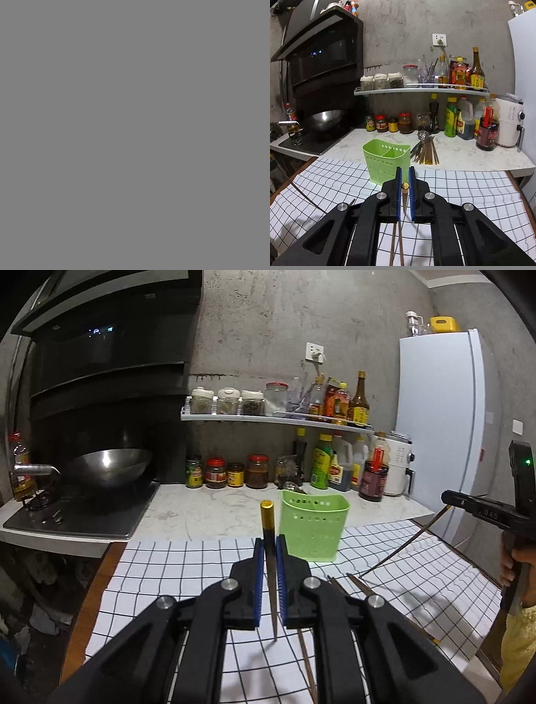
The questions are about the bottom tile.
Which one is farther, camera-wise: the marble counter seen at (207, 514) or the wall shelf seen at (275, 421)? the wall shelf
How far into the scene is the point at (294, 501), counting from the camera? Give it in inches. about 18.4 inches
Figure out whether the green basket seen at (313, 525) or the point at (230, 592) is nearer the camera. the point at (230, 592)
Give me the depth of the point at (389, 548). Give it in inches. about 18.5 inches
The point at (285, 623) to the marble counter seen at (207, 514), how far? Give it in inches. about 22.4 inches
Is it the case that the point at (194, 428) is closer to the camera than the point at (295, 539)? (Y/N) N
